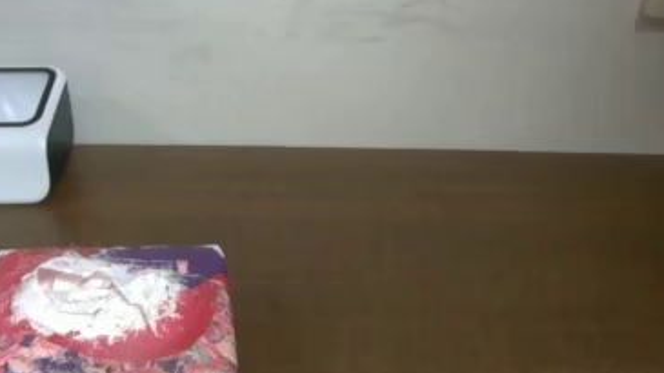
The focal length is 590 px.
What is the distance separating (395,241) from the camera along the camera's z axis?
0.47 meters

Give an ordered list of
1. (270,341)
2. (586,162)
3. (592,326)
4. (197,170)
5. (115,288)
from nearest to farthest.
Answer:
(115,288)
(270,341)
(592,326)
(197,170)
(586,162)

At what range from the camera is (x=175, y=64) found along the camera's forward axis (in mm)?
589

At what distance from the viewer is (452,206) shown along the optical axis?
1.742 feet

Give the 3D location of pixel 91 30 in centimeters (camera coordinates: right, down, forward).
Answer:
(-23.6, -15.4, 56.8)

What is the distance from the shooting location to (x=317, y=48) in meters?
0.59

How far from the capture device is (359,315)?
0.39 meters

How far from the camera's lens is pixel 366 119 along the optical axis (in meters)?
0.63

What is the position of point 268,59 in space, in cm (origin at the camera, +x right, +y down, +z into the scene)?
(-6.5, -12.6, 59.1)

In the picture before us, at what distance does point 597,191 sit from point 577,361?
253mm

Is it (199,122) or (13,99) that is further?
(199,122)

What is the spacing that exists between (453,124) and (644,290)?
26.1 cm

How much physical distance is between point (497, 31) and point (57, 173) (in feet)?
1.43

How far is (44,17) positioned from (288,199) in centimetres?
30.1

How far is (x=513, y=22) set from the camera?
23.15 inches

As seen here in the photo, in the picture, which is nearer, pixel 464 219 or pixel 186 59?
pixel 464 219

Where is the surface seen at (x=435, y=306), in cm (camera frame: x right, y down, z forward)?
(6.9, 8.1, 40.2)

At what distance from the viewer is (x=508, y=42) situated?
1.956 ft

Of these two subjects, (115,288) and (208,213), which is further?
(208,213)

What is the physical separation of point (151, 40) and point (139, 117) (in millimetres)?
83

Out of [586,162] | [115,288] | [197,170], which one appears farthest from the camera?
[586,162]

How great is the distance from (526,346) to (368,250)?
13.6cm

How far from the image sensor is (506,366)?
1.161ft
